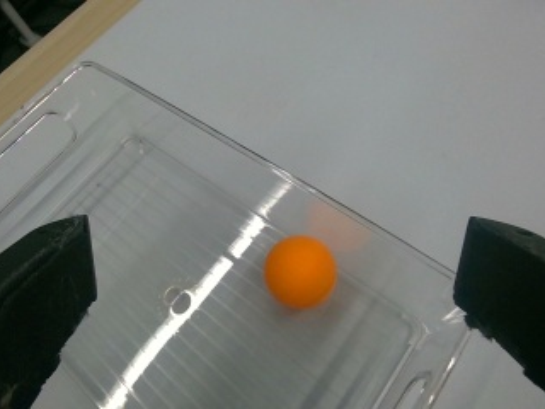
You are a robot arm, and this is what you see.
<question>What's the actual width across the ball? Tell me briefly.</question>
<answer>Roughly 38 mm.</answer>
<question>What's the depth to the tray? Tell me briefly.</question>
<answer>Close to 274 mm.</answer>
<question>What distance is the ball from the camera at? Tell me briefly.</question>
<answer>It's 194 mm away.</answer>
